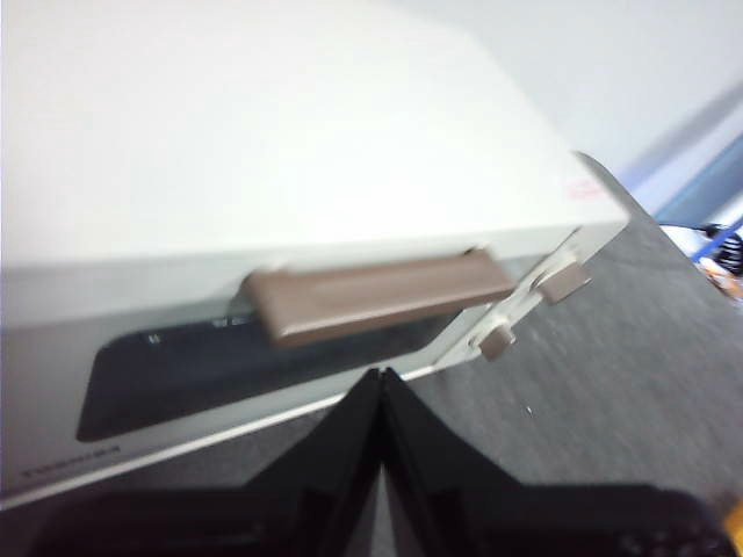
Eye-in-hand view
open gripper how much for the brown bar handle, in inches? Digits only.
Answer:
1
